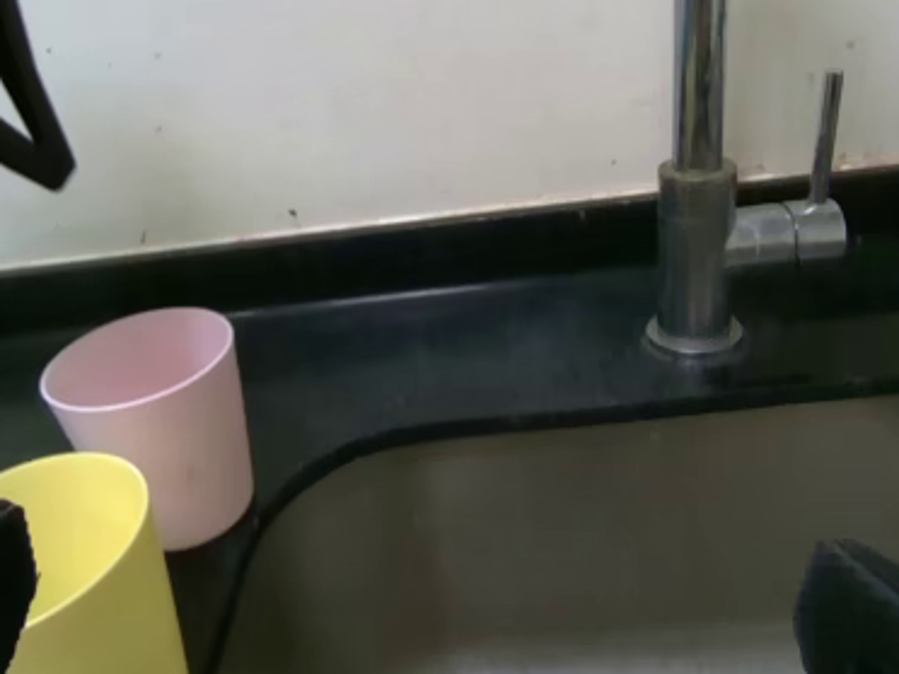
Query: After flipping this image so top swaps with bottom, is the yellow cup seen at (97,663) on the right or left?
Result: left
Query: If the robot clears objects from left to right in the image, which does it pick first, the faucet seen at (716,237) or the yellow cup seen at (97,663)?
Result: the yellow cup
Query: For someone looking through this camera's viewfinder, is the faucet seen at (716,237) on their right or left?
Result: right
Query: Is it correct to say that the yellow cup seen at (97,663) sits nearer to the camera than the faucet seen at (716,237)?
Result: yes
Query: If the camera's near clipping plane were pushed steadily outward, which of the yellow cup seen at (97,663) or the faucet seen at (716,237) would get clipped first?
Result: the yellow cup
